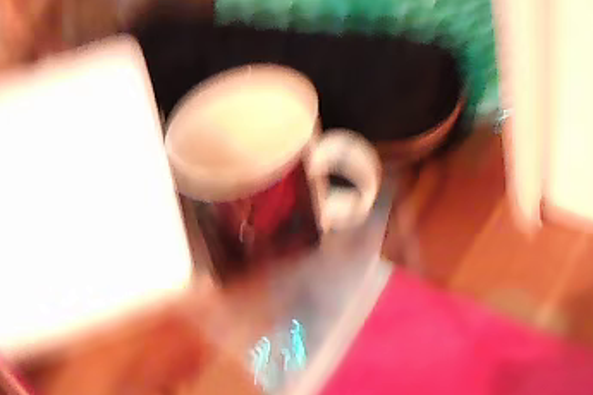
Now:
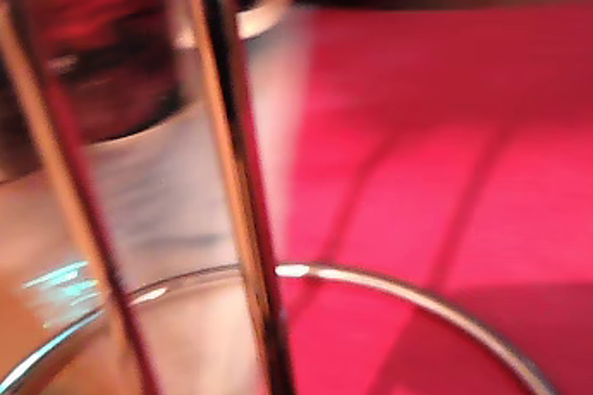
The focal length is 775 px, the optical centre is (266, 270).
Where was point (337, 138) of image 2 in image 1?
[412, 275]
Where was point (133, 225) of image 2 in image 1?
[300, 327]
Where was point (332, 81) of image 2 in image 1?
[410, 232]
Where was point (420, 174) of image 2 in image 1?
[456, 304]
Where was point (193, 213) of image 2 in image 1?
[332, 321]
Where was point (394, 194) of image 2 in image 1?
[441, 317]
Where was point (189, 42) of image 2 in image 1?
[327, 213]
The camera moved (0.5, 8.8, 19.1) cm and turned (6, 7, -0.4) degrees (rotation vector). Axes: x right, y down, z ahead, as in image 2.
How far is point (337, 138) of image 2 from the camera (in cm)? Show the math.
Same point in image 1: (412, 275)
Lens distortion: small
With the camera's turn undone = (412, 275) rotated by (-6, -7, 0.4) degrees = (316, 357)
Parallax in y = 357 − 138 = 219 px
Pixels from centre = 357 − 270 = 87 px
Depth = (focal length × move down − pixels from centre × move ahead) ÷ parallax = (775 × 8.8 − 87 × 19.1) ÷ 219 = (6820 − 1661.7) ÷ 219 = 5158.3 ÷ 219 = 23.6 cm
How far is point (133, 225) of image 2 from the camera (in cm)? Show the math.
Same point in image 1: (300, 327)
Lens distortion: small
With the camera's turn undone = (300, 327) rotated by (-6, -7, 0.4) degrees = (204, 410)
Parallax in y = 410 − 225 = 185 px
Pixels from centre = 410 − 270 = 140 px
Depth = (focal length × move down − pixels from centre × move ahead) ÷ parallax = (775 × 8.8 − 140 × 19.1) ÷ 185 = (6820 − 2674) ÷ 185 = 4146 ÷ 185 = 22.4 cm
